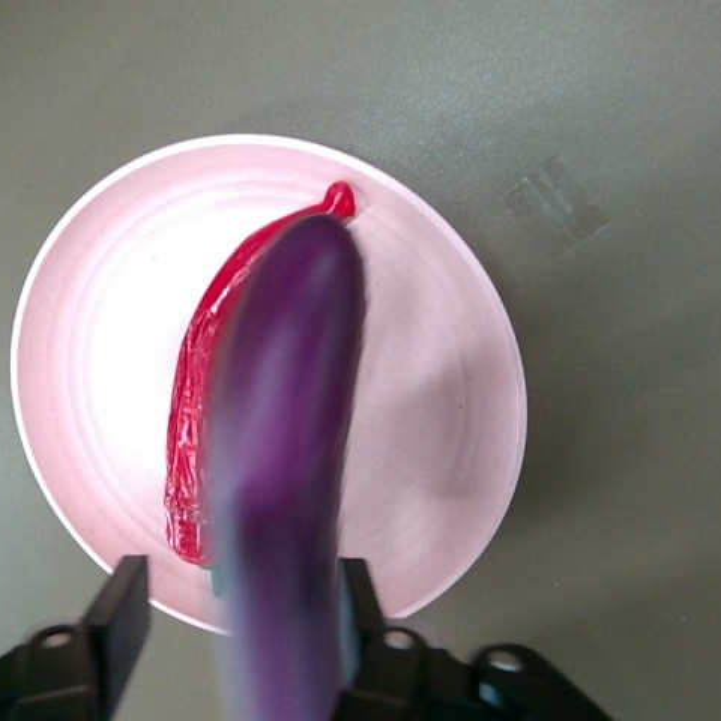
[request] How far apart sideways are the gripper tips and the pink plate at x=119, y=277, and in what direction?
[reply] My estimate is 5.3 centimeters to the left.
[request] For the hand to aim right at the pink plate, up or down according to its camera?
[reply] Up, in its own frame.
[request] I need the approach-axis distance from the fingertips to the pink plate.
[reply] The pink plate: 7.5 centimeters.
